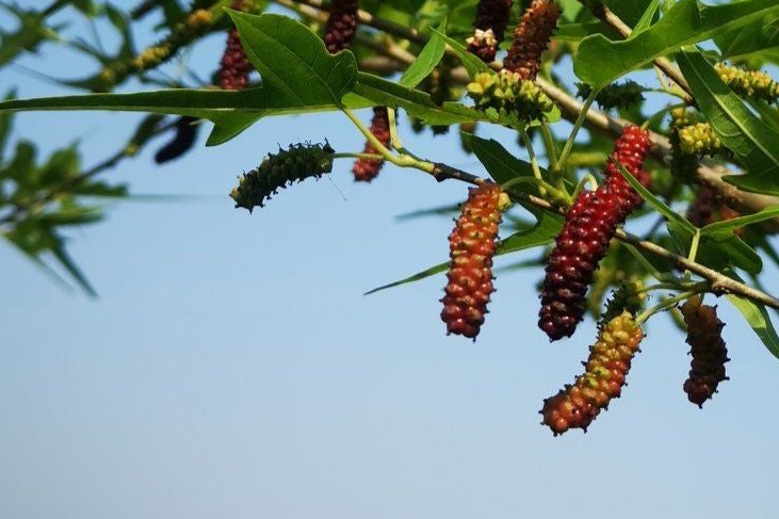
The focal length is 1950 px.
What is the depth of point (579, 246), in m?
0.361
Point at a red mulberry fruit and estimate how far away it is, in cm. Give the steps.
Pixel: (472, 260)
Edge pixels: (459, 333), (486, 182)
Size in the image = √((486 - 459)² + (333 - 182)²) = 153 px
Real size ≈ 2.8 cm
Depth = focal length · real size / size in the image = 1950 · 2.8 / 153 = 35.7 cm
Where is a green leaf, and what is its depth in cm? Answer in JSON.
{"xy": [714, 19], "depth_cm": 38.2}
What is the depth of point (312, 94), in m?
0.364
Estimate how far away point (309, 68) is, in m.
0.360
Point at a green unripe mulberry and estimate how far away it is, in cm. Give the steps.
Pixel: (283, 172)
Edge pixels: (232, 197), (333, 147)
Size in the image = √((333 - 232)² + (197 - 147)²) = 113 px
Real size ≈ 2.2 cm
Depth = focal length · real size / size in the image = 1950 · 2.2 / 113 = 38.0 cm
